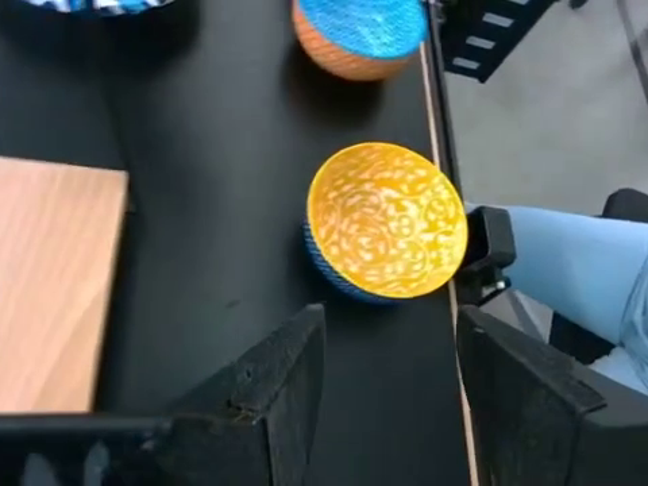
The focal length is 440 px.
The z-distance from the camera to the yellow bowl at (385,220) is 36 cm.
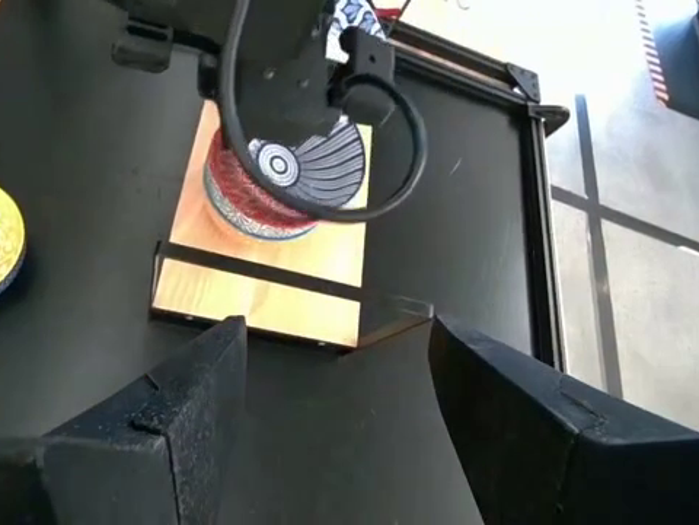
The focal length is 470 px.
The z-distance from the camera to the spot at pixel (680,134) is 288 cm.
